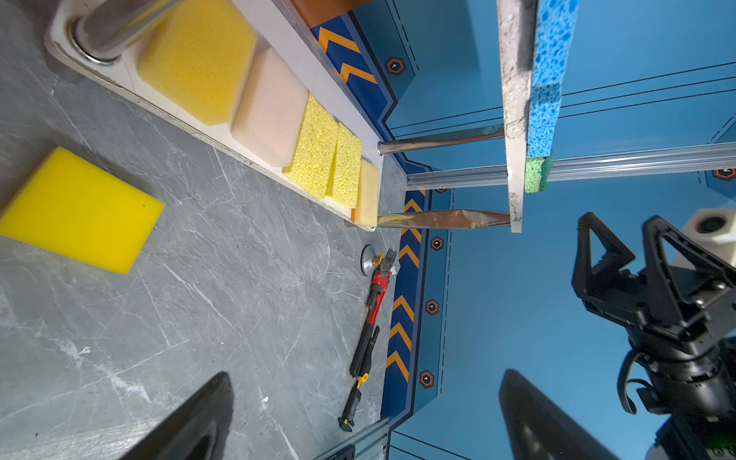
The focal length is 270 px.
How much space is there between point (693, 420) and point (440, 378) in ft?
1.97

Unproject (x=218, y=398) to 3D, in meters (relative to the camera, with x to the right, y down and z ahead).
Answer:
(-0.045, 0.047, 0.083)

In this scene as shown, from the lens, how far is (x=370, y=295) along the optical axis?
0.72 meters

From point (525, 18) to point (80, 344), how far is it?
1.294ft

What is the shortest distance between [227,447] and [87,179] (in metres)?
0.35

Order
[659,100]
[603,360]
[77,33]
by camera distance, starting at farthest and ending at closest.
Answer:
[603,360], [659,100], [77,33]

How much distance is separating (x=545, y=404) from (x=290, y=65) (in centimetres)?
42.3

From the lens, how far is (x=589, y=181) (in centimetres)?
78.3

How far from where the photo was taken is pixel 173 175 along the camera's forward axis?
0.31 m

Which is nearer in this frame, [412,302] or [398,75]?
[398,75]

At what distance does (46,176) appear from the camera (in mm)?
210

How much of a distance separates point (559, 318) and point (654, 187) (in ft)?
1.30

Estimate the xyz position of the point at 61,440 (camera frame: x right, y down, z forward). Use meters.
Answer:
(-0.261, 0.169, 0.233)

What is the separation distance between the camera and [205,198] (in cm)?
34.3

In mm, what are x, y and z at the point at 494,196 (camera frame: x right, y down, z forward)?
(410, -103, 895)

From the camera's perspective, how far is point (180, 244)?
1.040ft

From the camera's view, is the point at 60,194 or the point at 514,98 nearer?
the point at 514,98

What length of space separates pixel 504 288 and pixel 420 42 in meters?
0.64

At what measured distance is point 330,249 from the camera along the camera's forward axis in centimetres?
57.1

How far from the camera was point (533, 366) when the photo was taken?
0.72 meters

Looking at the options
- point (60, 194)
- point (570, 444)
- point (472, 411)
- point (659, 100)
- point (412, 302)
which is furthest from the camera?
point (412, 302)

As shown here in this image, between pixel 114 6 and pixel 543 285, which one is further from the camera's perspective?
pixel 543 285

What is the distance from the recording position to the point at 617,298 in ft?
0.91
